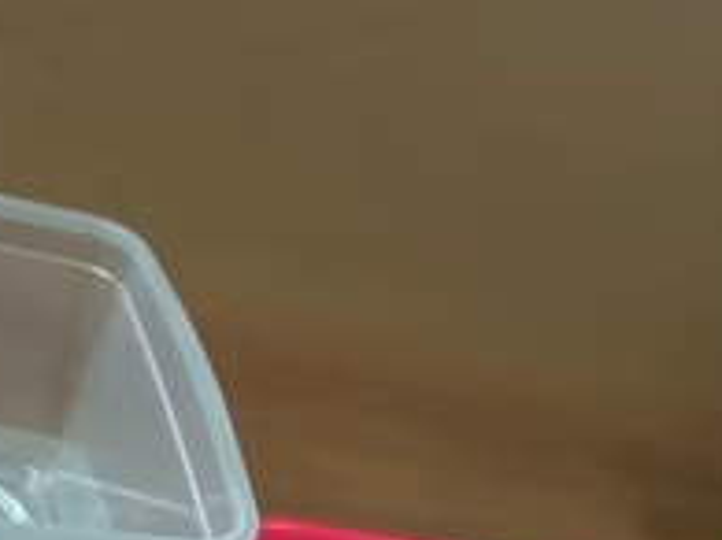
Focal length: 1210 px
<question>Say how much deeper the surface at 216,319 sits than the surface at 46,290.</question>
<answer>0.219m</answer>
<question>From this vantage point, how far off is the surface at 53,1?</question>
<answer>0.554m</answer>
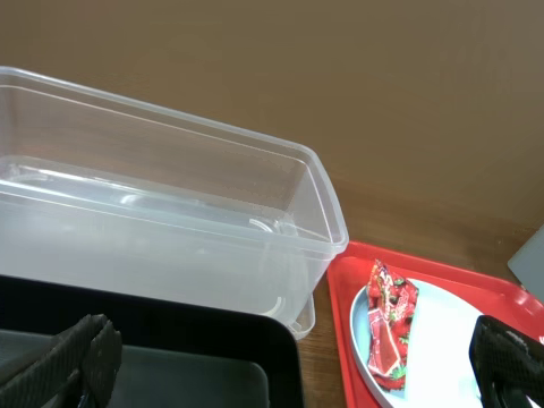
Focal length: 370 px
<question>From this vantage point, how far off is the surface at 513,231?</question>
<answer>0.653m</answer>
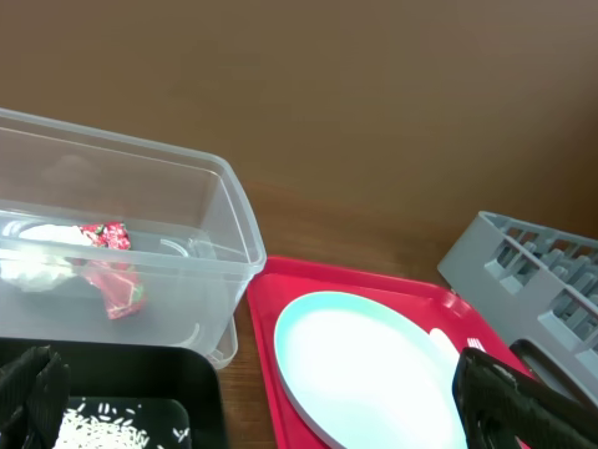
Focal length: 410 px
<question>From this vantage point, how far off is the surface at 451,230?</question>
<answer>0.793m</answer>
